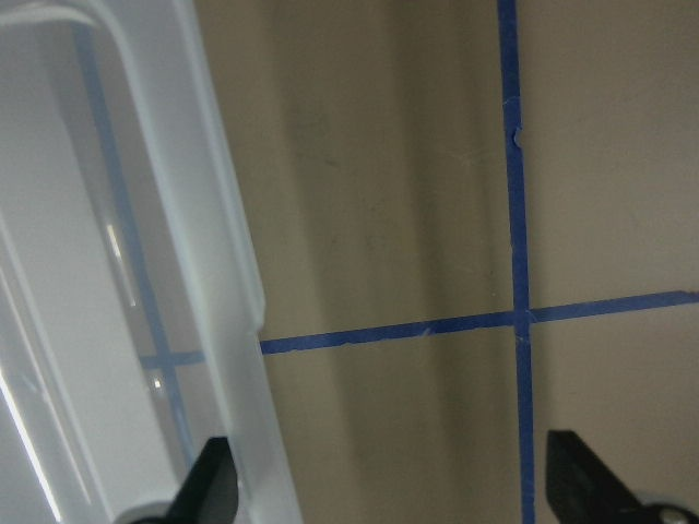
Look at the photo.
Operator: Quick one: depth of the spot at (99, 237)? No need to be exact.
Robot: 31cm
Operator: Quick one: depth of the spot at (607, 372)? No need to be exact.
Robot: 34cm
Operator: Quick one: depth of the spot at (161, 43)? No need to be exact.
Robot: 28cm
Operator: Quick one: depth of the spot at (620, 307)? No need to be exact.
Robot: 33cm
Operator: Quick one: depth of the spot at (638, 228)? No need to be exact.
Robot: 31cm
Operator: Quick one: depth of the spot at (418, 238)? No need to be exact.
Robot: 31cm
